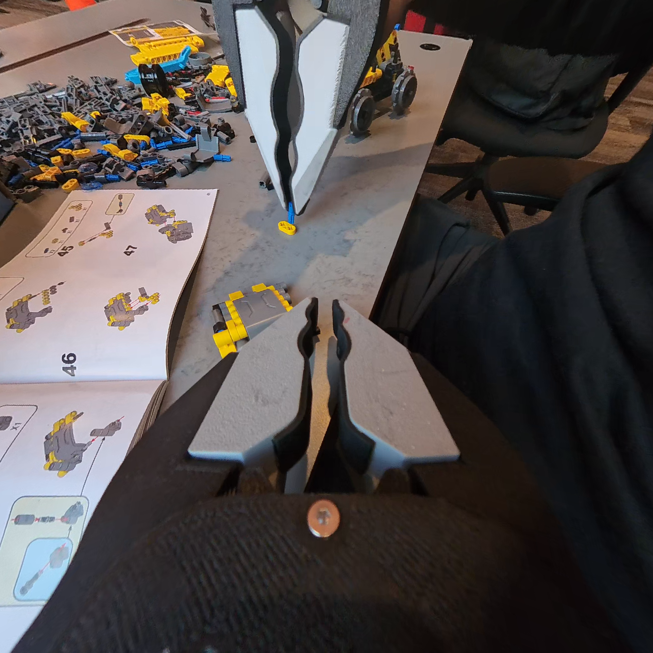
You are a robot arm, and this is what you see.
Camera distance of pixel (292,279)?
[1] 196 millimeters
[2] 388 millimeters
1
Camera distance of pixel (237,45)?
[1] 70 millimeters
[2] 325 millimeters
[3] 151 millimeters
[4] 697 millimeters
3
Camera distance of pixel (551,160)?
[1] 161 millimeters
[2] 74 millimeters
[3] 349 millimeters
3
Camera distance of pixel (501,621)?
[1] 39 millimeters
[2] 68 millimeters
1
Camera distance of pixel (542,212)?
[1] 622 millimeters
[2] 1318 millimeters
2
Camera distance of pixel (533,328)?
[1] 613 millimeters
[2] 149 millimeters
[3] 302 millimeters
2
